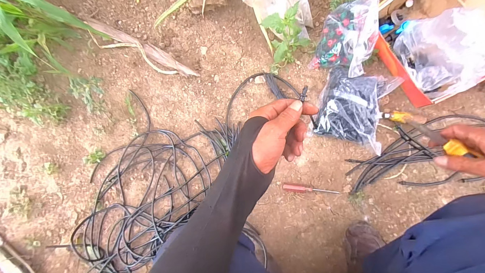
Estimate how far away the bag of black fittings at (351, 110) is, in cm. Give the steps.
Edge pixels: (397, 77), (375, 154)
Actual span ≈ 21.8 cm
Span in pixels = √((397 − 375)² + (154 − 77)²) = 80 px
Focal length ≈ 210 px
Depth = focal length × actual span ÷ span in pixels = 210 × 21.8 ÷ 80 = 57.2 cm
